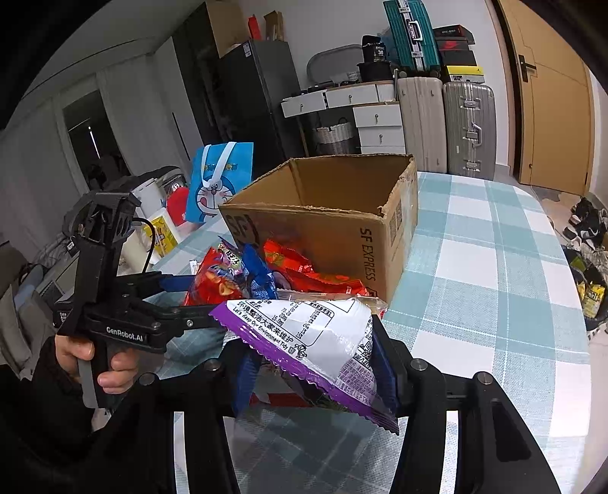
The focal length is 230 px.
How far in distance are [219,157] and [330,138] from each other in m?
1.437

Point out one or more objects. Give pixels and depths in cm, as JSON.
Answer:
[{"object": "purple-and-white snack bag", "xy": [315, 338], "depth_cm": 9.1}, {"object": "checked tablecloth", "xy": [494, 288], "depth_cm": 21.4}]

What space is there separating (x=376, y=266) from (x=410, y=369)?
0.432 feet

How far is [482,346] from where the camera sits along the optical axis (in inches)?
6.67

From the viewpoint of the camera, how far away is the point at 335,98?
152.6cm

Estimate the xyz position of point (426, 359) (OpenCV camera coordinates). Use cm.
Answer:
(10.0, 8.7, 18.1)

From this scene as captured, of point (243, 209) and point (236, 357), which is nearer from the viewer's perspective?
point (236, 357)

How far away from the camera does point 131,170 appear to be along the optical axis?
2.438 meters

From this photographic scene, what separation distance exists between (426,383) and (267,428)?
16.2cm

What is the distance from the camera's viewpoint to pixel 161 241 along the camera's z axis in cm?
58.4

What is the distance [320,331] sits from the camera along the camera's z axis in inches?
3.69

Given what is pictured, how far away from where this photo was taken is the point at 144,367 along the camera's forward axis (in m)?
0.230

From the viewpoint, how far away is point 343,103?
153.0 centimetres

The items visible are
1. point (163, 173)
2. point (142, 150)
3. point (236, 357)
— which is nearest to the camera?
point (236, 357)

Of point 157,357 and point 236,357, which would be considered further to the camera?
point 157,357

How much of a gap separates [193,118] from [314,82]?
1.732 m

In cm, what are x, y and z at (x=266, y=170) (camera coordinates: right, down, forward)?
(-53.4, -99.9, 234.9)

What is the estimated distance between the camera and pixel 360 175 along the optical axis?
0.325 metres
